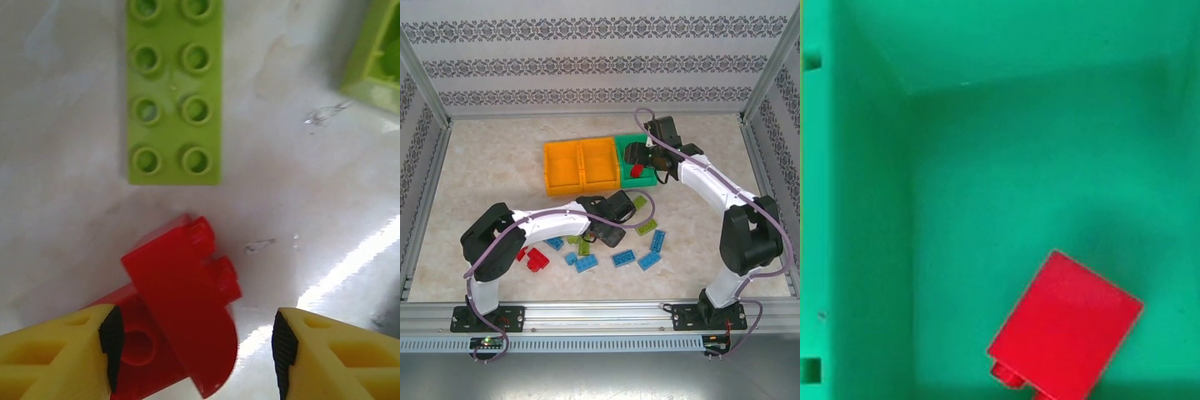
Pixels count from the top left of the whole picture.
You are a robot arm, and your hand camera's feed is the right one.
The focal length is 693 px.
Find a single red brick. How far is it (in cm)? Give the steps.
Position in the image: (1064, 334)
Endpoints: (1029, 385), (1100, 276)
Size in pixels = √((1100 - 1029)² + (385 - 276)²) = 130 px
Real size ≈ 3.9 cm
Distance = focal length × real size / size in pixels = 693 × 3.9 / 130 = 20.8 cm
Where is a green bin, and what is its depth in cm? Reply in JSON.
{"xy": [1046, 43], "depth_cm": 23.9}
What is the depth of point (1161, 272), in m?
0.233
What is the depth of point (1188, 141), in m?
0.221
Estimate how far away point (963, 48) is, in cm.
24.2
